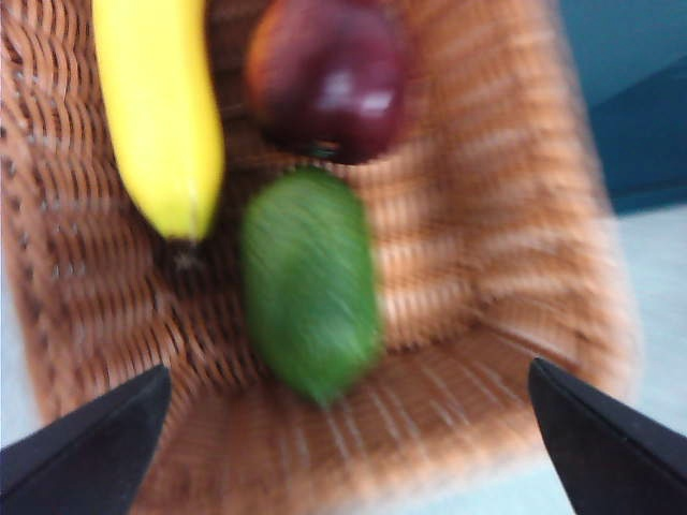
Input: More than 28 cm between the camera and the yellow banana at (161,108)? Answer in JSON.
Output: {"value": false}
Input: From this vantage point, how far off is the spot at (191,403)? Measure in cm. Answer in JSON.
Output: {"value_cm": 19.9}
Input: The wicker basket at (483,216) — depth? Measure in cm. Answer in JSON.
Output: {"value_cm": 20.5}
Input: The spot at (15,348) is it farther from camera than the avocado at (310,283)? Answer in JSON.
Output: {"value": true}
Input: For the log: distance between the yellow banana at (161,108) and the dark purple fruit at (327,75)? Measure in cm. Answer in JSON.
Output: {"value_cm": 6.0}
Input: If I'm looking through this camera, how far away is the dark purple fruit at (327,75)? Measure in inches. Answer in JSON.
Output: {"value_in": 6.4}
